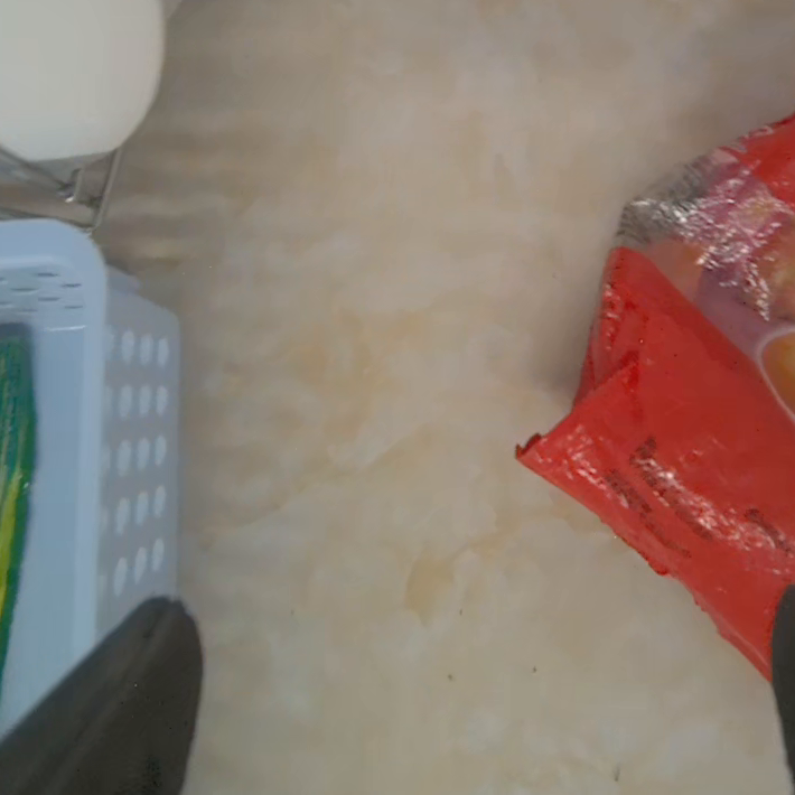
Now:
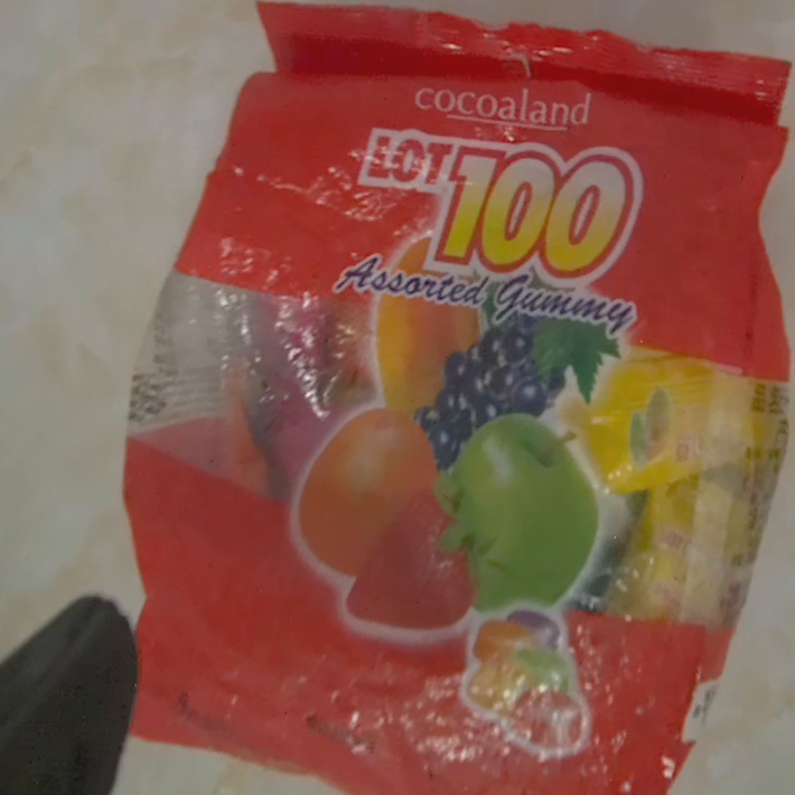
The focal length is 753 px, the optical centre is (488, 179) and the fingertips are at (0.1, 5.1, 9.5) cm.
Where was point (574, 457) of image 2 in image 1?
out of view
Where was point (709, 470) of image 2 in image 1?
out of view
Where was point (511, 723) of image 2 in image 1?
out of view
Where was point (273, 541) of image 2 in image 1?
[748, 376]
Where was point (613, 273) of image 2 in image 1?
out of view
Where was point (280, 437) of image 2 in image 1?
[720, 309]
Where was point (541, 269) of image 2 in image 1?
out of view
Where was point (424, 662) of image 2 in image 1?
out of view
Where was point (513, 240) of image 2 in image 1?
out of view
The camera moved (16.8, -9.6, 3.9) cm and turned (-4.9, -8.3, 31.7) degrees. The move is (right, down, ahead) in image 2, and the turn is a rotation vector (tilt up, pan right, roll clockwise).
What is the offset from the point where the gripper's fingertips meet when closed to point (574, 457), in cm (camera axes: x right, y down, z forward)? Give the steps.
Same point in image 1: out of view, so can't triangulate
Depth by eye ≈ 15.7 cm
Right of the camera ≈ 1.8 cm
Down from the camera ≈ 5.4 cm
From the fingertips = (right, down, depth) - fingertips = (1.8, 5.4, 15.7) - (0.1, 5.1, 9.5) = (1.7, 0.3, 6.2) cm
Would the fingertips close on that exact spot? no
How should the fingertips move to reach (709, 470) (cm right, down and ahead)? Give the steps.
Same point in image 1: out of view, so can't triangulate
Depth by eye ≈ 15.3 cm
Right of the camera ≈ 4.5 cm
Down from the camera ≈ 5.5 cm
From the fingertips = (right, down, depth) - fingertips = (4.5, 5.5, 15.3) - (0.1, 5.1, 9.5) = (4.4, 0.4, 5.8) cm
Would the fingertips close on that exact spot? no
